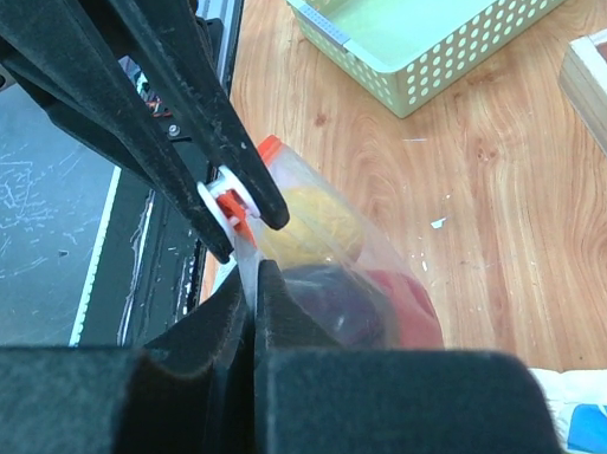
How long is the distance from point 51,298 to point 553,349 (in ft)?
1.580

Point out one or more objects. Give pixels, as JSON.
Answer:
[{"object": "fake food", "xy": [311, 221]}]

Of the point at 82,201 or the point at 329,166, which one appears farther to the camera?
the point at 82,201

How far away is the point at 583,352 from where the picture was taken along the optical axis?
346 millimetres

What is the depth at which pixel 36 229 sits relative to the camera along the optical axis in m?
0.543

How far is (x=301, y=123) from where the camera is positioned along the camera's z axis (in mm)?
508

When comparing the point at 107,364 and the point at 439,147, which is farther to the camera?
the point at 439,147

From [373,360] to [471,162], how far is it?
0.433 metres

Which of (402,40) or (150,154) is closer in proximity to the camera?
(150,154)

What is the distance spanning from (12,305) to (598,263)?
0.576 metres

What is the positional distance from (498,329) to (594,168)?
0.541ft

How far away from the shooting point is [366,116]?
0.489 meters

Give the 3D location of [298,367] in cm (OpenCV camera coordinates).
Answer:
(0.0, 1.0, 3.3)

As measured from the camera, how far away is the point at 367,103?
0.496 meters

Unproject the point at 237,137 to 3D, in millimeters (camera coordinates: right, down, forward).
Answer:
(-15, -20, 103)

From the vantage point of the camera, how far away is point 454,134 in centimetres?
45.1

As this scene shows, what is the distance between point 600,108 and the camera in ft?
1.265

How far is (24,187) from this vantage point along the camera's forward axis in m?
0.582
